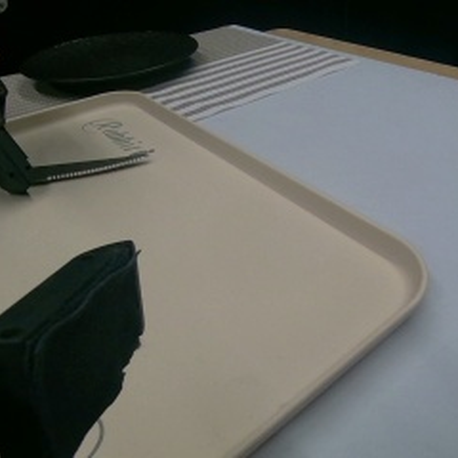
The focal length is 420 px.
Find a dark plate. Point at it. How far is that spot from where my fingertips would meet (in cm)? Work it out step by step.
Where the fingertips would meet: pixel (326, 252), depth ≈ 11.2 cm
Dark plate: pixel (117, 62), depth ≈ 53.1 cm
Ahead = object depth − fingertip depth = 53.1 − 11.2 = 41.9 cm
Right of the fingertips ≈ -23.5 cm
Down from the fingertips ≈ -22.1 cm
Straight-line distance = √(ahead² + right² + down²) = √(41.9² + (-23.5)² + (-22.1)²) = 52.9 cm
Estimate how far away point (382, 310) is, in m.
0.201
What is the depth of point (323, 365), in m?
0.179
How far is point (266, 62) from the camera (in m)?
0.523
